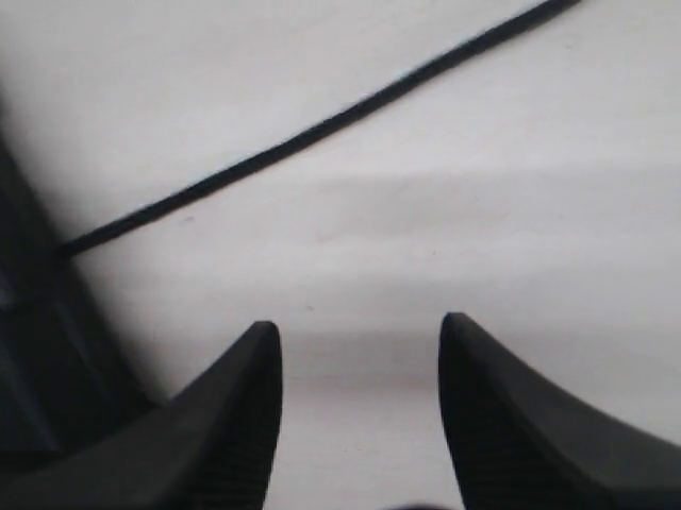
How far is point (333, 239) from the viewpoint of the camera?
0.222m

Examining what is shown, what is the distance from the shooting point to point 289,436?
0.225 metres

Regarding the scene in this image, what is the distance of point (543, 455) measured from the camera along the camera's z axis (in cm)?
6.2

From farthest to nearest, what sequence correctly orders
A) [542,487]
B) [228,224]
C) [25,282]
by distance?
1. [228,224]
2. [25,282]
3. [542,487]

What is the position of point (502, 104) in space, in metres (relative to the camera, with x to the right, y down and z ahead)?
(0.066, -0.052, 0.214)

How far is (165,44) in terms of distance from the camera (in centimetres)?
23.0

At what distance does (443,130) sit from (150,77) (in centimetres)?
12.9

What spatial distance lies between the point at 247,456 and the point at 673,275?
0.627ft

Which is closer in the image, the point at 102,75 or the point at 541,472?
the point at 541,472

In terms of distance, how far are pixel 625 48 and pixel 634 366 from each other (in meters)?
0.126

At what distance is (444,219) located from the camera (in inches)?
8.54

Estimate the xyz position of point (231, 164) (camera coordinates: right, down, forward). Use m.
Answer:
(-0.046, -0.030, 0.226)

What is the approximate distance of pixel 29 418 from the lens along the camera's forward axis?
183 millimetres

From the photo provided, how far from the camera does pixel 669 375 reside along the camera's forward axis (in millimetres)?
209

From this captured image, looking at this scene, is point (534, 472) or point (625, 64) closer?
point (534, 472)

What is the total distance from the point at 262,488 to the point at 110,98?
0.192 m

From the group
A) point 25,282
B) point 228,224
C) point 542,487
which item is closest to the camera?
point 542,487

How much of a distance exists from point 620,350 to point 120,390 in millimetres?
199

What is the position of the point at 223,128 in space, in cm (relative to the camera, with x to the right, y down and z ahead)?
(-5.0, -4.6, 22.7)

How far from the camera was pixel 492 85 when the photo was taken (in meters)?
0.214

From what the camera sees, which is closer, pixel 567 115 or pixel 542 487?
pixel 542 487

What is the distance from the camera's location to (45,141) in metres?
0.236

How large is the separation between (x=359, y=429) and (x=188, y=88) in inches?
6.43
